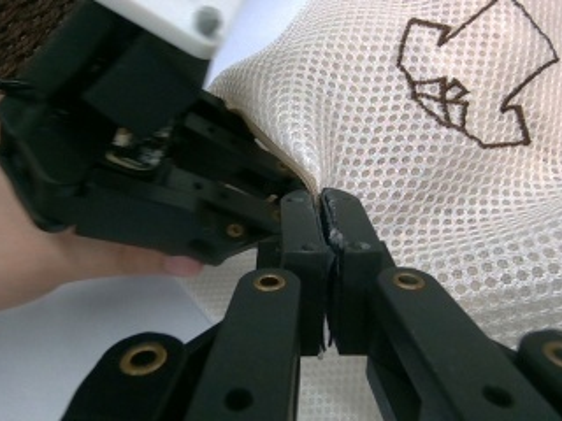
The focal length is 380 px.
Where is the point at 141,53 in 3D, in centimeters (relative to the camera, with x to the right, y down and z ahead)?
(-3.9, -4.4, 10.8)

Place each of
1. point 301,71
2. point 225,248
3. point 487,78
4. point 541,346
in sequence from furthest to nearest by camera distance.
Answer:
1. point 487,78
2. point 301,71
3. point 225,248
4. point 541,346

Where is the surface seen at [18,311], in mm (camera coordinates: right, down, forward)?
(-163, 63, 241)

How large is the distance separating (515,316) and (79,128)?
157 mm

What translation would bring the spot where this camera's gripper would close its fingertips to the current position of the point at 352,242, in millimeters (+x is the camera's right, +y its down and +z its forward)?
(3, 1, -29)

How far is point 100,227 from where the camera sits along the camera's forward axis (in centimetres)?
12.8

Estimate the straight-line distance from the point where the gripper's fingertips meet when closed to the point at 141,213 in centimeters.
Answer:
6.1

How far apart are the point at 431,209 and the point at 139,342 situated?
0.15 m

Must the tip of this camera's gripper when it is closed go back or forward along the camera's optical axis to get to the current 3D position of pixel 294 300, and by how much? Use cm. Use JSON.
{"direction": "back", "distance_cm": 4.4}

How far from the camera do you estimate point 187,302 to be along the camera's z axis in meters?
0.22

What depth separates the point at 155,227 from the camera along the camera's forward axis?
0.13 m

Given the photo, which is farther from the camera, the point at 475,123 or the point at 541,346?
the point at 475,123

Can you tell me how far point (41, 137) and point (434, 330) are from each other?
0.12 meters

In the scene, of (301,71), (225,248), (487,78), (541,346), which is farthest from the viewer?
(487,78)

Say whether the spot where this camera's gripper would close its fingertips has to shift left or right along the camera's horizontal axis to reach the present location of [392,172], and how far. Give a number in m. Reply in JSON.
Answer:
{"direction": "right", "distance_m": 0.038}

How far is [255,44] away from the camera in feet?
1.03

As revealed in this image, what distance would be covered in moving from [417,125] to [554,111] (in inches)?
3.44

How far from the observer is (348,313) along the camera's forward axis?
0.08 meters

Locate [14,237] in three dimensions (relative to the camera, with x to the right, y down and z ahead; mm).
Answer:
(-103, 11, 150)

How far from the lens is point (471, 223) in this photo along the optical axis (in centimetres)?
16.9

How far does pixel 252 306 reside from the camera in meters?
0.07

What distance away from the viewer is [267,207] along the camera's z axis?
0.517ft

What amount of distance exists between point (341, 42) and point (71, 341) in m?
0.22

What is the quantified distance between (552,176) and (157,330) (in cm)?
22.0

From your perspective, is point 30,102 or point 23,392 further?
point 23,392

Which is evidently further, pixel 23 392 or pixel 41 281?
pixel 23 392

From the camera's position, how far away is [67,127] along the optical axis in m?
0.12
